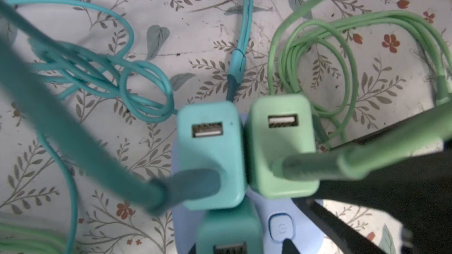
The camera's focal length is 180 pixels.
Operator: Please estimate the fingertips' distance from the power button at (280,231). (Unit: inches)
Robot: approximately 1.1 in
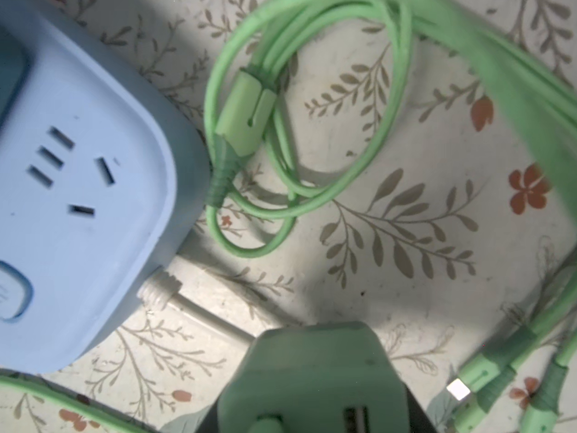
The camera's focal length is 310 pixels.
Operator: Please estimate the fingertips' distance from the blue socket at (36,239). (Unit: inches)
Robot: approximately 3.8 in
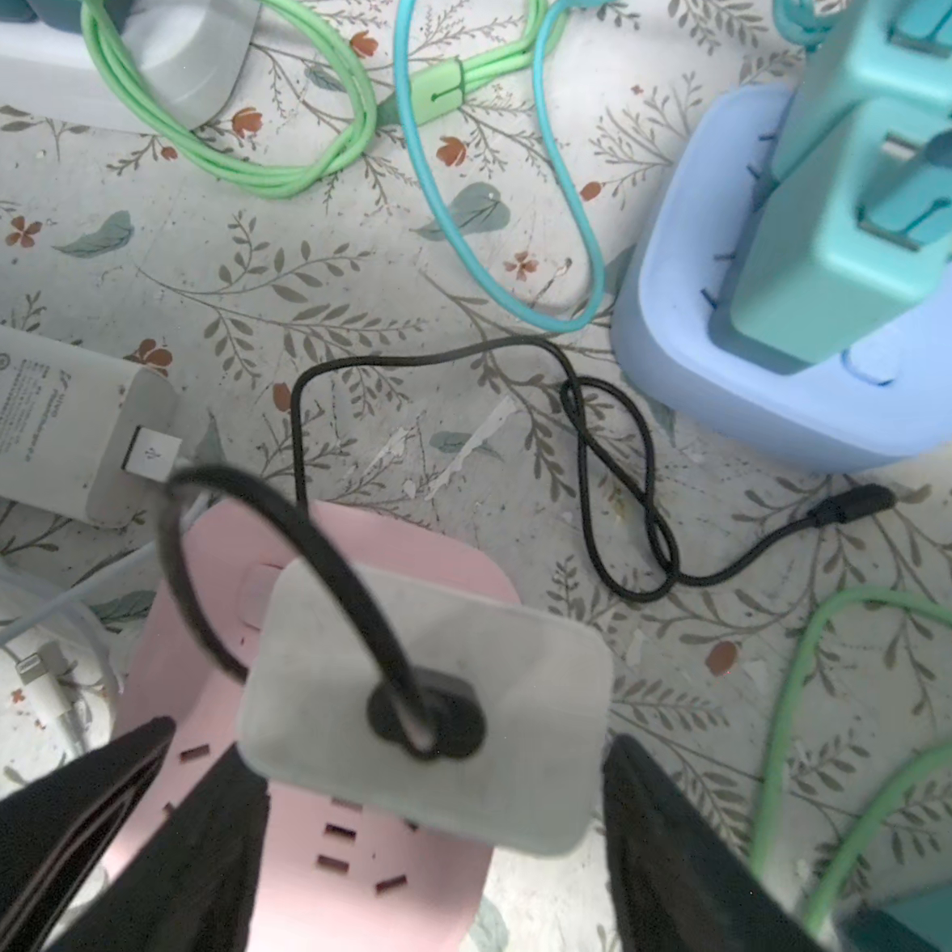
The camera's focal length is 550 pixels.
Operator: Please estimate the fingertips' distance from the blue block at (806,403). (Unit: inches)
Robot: approximately 5.2 in
